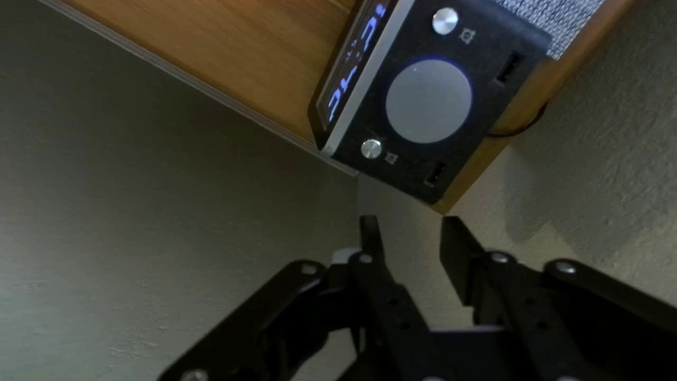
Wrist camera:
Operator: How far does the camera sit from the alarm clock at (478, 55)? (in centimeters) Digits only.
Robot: 17.1
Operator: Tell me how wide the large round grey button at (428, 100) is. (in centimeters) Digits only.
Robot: 3.9
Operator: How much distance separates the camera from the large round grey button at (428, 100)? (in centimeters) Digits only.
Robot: 17.9
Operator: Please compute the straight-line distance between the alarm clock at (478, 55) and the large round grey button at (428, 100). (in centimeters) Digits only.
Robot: 2.8
